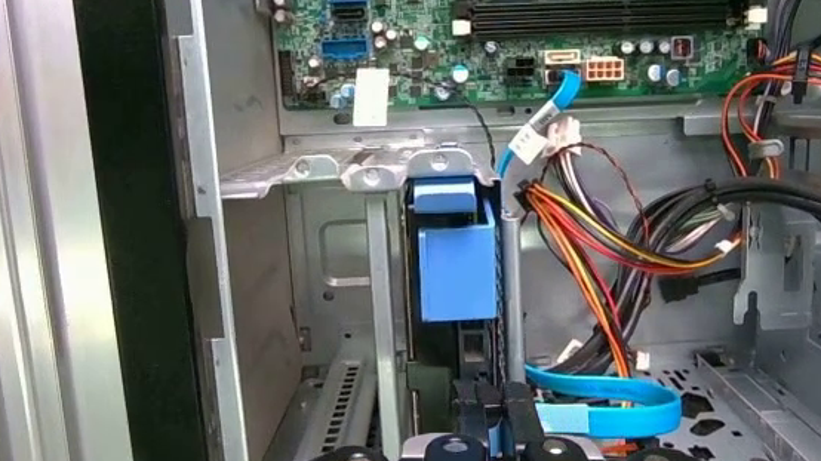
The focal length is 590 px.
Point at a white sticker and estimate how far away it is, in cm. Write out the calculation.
Position in the image: (371, 98)
Opposite edges: (369, 127), (372, 69)
Span in the image = sqrt((372 - 369)^2 + (127 - 69)^2) = 58 px
Actual span: about 2.4 cm
Depth = focal length * actual span / span in the image = 590 * 2.4 / 58 = 24.4 cm
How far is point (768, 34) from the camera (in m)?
0.294
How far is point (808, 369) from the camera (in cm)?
27.5
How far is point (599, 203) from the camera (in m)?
0.284
